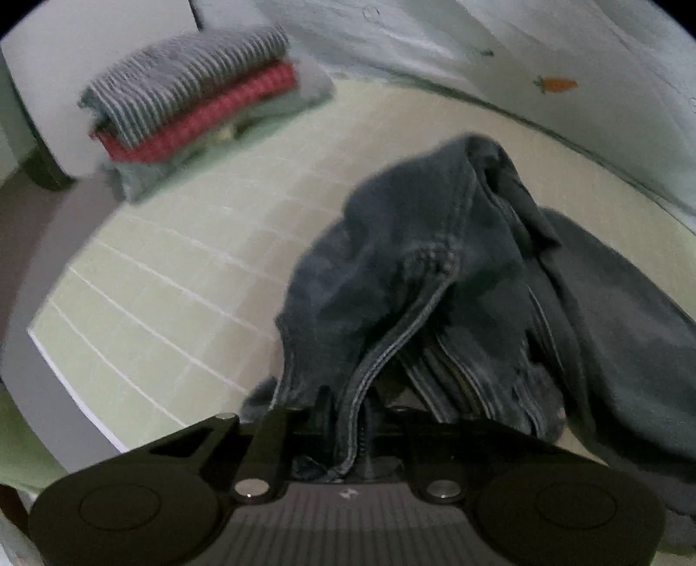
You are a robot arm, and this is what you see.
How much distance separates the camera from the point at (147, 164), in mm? 302 millimeters.
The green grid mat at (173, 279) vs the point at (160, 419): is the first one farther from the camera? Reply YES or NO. YES.
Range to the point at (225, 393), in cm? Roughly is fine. 22 centimeters.
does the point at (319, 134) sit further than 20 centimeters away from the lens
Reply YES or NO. YES.
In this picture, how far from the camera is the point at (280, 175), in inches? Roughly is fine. 13 inches.
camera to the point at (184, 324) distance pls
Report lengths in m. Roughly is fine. 0.25 meters.
